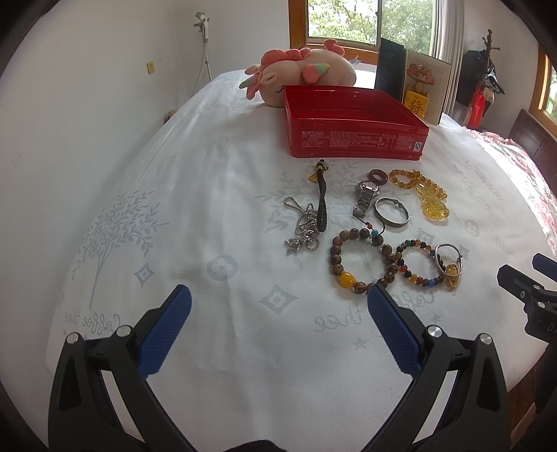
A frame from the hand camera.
camera proximity the white bed near (216, 216) vs point (191, 327) = point (191, 327)
point-to-point distance point (191, 327)–the white bed near (216, 216) (inches) = 5.6
depth of point (156, 102) (inches) = 45.0
greater camera distance (point (166, 277), point (383, 210)) = point (383, 210)
